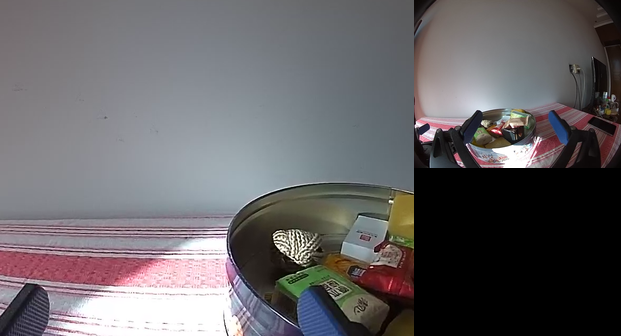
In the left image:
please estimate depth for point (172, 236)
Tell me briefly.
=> 36.9 centimeters or so.
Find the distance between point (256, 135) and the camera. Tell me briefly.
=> Close to 40.4 centimeters.
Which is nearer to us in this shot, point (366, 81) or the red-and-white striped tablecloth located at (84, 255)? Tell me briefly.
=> The red-and-white striped tablecloth located at (84, 255), it seems.
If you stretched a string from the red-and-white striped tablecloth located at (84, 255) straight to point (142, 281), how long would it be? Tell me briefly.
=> Close to 8.3 centimeters.
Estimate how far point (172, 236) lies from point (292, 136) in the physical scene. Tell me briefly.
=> Straight line: 19.5 centimeters.
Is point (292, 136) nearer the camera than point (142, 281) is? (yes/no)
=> No.
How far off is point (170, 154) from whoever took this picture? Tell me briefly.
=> About 40.7 centimeters.
